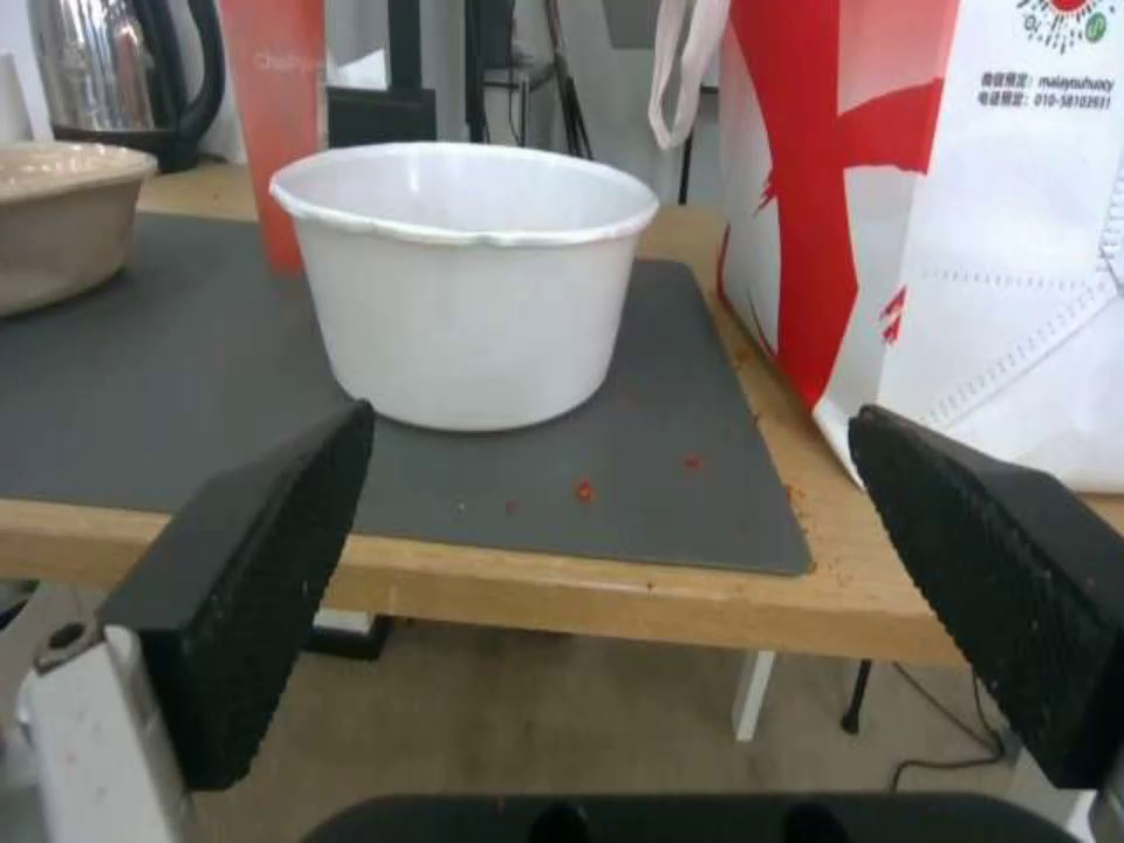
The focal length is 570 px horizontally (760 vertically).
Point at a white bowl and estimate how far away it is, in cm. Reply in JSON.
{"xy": [466, 265], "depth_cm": 27.6}
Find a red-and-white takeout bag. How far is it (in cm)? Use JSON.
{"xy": [923, 173], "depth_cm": 27.0}
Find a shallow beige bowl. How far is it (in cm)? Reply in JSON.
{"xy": [68, 194], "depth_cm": 38.4}
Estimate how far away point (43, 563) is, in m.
0.25
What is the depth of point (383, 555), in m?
0.25
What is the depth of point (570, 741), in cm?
119.0
